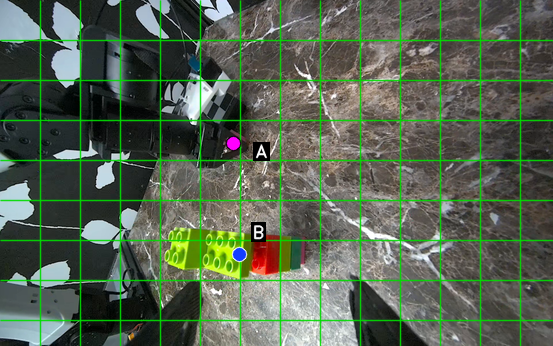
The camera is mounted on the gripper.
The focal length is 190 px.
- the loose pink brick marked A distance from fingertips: 27.9 centimeters
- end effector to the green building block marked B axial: 4.8 centimeters
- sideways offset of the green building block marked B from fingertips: left: 2.8 centimeters
